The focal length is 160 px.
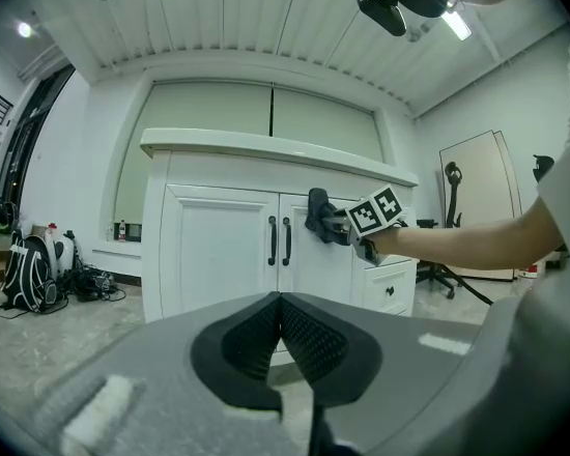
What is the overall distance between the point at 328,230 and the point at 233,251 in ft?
0.780

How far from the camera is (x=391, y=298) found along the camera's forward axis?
501 mm

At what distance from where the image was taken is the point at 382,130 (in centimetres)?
191.9

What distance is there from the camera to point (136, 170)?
46.19 inches

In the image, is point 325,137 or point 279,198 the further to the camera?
point 325,137

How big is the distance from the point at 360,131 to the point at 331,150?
2.129 meters

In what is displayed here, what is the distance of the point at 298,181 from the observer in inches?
16.17

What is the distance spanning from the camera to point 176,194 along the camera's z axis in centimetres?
30.8

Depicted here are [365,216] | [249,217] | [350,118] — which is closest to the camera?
[365,216]

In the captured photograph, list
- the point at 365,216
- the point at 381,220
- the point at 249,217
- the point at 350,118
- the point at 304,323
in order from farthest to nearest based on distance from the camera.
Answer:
1. the point at 350,118
2. the point at 249,217
3. the point at 365,216
4. the point at 381,220
5. the point at 304,323

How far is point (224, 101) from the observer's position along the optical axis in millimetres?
1435

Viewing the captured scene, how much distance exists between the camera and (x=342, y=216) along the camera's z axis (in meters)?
0.400

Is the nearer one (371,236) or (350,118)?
(371,236)

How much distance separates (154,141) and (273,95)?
6.558ft

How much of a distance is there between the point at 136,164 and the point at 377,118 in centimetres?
334.9

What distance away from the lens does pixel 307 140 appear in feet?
5.508

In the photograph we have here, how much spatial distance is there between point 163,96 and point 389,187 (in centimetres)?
248.4

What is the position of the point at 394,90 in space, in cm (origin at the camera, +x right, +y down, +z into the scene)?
(185.8, -222.1, 173.4)

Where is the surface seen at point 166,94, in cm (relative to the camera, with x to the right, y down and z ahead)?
(-146.6, -164.5, 123.4)

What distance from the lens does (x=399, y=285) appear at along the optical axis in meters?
0.516

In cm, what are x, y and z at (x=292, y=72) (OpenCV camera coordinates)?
(12.8, -197.2, 144.5)

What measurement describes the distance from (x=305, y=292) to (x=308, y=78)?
2.422 metres

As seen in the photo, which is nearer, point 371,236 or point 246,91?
point 371,236
